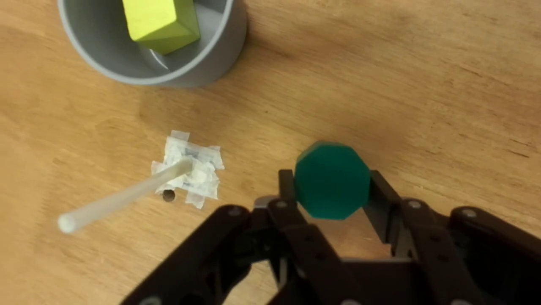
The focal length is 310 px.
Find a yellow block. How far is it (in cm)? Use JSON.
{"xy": [152, 18], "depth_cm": 16.3}
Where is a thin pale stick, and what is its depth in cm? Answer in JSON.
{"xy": [127, 195], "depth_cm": 13.9}
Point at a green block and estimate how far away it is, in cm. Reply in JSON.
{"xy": [334, 186], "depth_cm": 15.5}
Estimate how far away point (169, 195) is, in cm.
21.1
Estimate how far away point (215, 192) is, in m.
0.206
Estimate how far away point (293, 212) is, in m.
0.120
